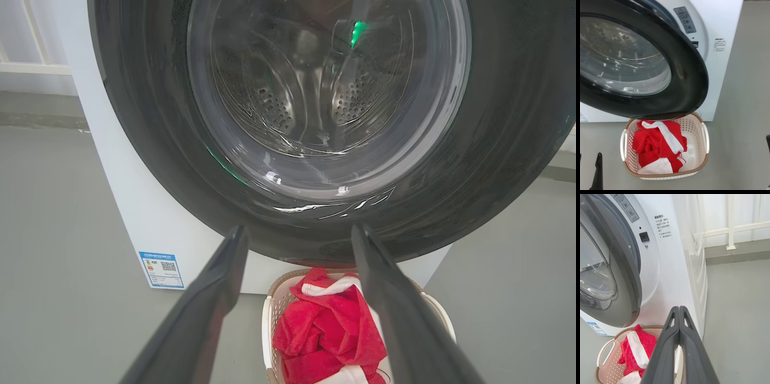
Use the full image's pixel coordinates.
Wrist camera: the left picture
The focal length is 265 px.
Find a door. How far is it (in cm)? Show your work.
Position in the image: (495, 162)
Edges: (126, 133), (568, 133)
Size in pixels = 568 − 126 = 442 px
Real size ≈ 46.1 cm
Distance from the camera = focal length × real size ÷ size in pixels = 265 × 46.1 ÷ 442 = 27.6 cm
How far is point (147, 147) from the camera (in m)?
0.32
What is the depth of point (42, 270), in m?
0.57
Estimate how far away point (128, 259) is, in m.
0.62
